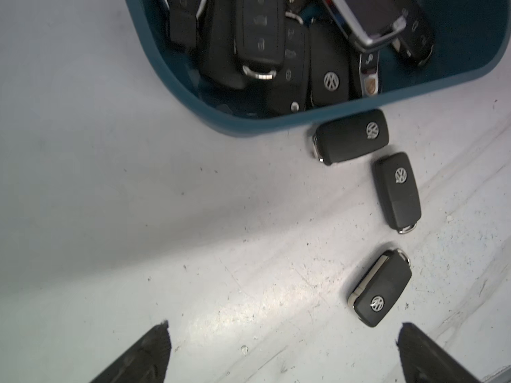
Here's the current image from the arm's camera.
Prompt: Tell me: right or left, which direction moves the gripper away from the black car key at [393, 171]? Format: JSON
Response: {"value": "left"}

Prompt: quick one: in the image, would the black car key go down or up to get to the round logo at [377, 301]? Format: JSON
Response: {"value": "down"}

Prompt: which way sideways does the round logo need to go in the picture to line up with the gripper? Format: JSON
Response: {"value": "left"}

